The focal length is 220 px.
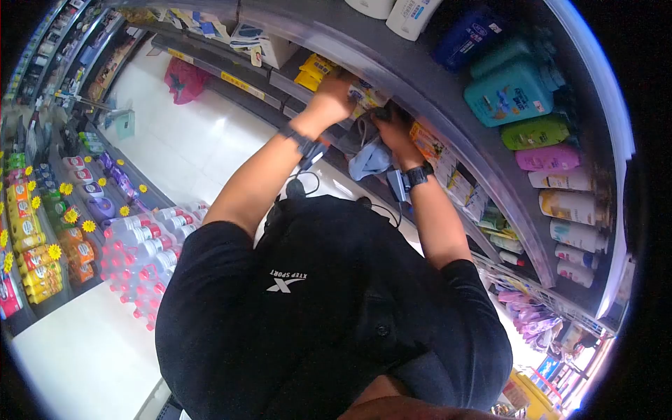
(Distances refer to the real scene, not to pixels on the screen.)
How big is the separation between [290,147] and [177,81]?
1499mm

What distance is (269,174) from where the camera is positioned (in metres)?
0.350

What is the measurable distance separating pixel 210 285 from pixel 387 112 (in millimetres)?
478

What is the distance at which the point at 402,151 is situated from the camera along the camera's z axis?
403 mm

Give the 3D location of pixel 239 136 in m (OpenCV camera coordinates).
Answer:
(-0.528, -0.515, 1.434)

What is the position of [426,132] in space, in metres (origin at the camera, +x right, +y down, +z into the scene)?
(0.292, -0.196, 0.473)

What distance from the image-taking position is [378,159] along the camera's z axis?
1.531ft

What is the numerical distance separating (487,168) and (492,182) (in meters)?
0.031

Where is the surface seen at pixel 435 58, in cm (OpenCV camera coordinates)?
(21.8, -26.6, 26.5)

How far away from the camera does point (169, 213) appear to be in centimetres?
99.2

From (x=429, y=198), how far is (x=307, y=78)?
18.15 inches

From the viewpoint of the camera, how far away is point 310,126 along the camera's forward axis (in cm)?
36.5

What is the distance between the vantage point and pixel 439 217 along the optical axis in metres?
0.351

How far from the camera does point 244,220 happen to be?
0.330 metres

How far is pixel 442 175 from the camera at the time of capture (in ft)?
1.784

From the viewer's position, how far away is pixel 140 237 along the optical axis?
0.690 m
